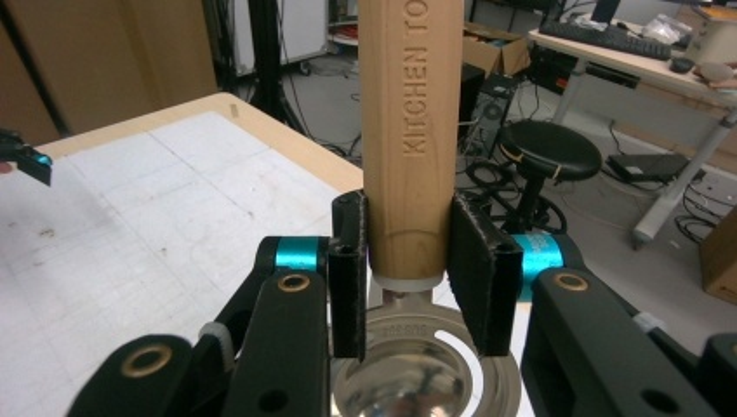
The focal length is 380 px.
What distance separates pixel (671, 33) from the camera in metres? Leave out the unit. 1.39
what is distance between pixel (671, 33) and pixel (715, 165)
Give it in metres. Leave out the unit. 1.08
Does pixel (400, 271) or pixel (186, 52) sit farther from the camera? pixel (186, 52)
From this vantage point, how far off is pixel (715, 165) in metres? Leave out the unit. 2.03
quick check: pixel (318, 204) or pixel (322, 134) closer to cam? pixel (318, 204)
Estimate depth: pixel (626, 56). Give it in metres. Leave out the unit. 1.27
